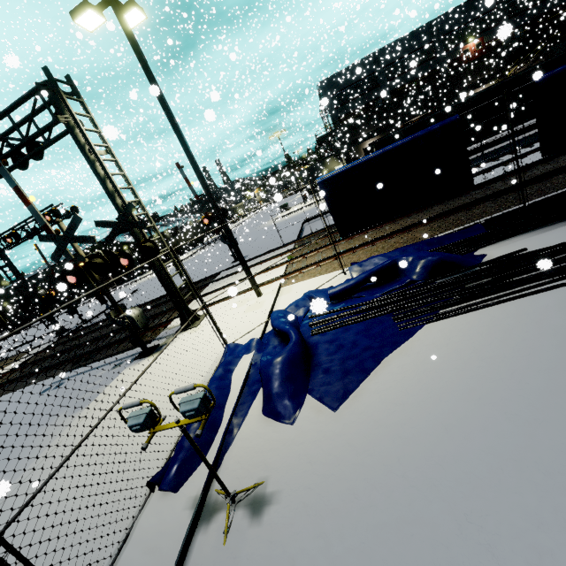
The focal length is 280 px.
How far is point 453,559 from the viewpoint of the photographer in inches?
94.3

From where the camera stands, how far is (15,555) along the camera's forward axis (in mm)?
2777

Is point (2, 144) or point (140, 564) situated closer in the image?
point (140, 564)

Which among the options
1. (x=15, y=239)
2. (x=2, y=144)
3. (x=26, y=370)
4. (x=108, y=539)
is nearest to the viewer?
(x=108, y=539)

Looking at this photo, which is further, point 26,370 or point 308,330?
point 26,370

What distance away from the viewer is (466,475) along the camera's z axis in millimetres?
2906

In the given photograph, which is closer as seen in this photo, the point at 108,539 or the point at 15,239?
the point at 108,539

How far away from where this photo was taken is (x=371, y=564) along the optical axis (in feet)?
8.48

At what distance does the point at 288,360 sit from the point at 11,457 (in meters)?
8.79

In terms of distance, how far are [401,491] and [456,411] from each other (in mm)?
1231

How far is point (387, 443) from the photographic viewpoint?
356cm

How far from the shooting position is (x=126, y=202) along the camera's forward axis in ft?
30.5

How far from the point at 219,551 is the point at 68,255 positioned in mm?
9435

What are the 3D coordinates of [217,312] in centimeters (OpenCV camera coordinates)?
(-260, 117, 1116)

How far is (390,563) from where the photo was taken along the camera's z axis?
2.54 m

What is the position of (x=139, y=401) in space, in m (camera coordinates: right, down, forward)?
(-1.63, 1.34, 3.20)

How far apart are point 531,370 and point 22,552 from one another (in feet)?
25.3

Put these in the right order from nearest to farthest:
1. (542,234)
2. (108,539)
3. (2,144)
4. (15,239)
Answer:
(108,539) → (542,234) → (2,144) → (15,239)

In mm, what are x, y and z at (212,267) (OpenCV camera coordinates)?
(-6106, -1344, 24578)

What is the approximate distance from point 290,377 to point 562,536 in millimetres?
3589

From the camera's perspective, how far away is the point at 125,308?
10.0 meters

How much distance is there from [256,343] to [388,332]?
3252 mm

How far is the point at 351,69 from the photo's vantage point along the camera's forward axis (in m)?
41.6
